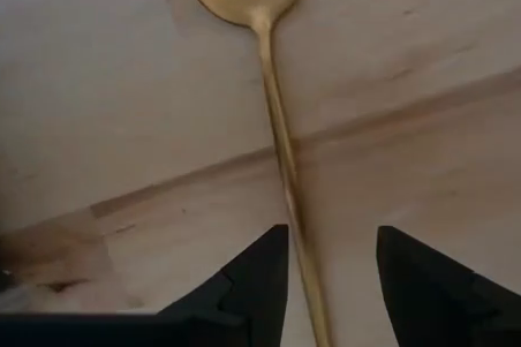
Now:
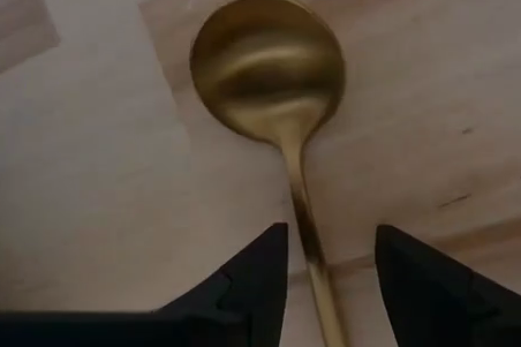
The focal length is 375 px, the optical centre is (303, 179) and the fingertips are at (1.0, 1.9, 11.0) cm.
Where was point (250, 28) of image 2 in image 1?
out of view
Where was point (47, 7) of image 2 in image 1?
out of view
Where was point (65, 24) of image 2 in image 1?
out of view
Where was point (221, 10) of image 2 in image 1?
out of view
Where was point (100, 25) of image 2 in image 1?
out of view
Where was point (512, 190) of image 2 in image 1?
[446, 64]
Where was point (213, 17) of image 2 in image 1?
out of view
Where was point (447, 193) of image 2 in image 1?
[391, 69]
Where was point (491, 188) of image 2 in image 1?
[428, 63]
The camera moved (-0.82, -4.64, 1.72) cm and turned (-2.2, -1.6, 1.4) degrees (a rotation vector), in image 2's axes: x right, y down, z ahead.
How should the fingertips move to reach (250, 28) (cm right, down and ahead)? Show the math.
Match in image 1: out of view, so can't triangulate
Estimated depth ≈ 9.9 cm
Right of the camera = (x − centre x) × depth ÷ focal length = (250 − 303) × 9.9 ÷ 375 = -1.4 cm
Down from the camera = (y − centre y) × depth ÷ focal length = (28 − 179) × 9.9 ÷ 375 = -4.0 cm
Offset = (right, down, depth) − fingertips = (-1.4, -4.0, 9.9) − (1.0, 1.9, 11.0) = (-2.4, -5.9, -1.1) cm
If I closed now, would that point be between the fingertips? no
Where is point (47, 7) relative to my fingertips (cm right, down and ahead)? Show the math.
Match in image 1: out of view, so can't triangulate
Estimated depth ≈ 11.6 cm
Right of the camera = (x − centre x) × depth ÷ focal length = (47 − 303) × 11.6 ÷ 375 = -7.9 cm
Down from the camera = (y − centre y) × depth ÷ focal length = (7 − 179) × 11.6 ÷ 375 = -5.3 cm
Offset = (right, down, depth) − fingertips = (-7.9, -5.3, 11.6) − (1.0, 1.9, 11.0) = (-8.9, -7.2, 0.6) cm
If I closed now, would that point be between the fingertips? no
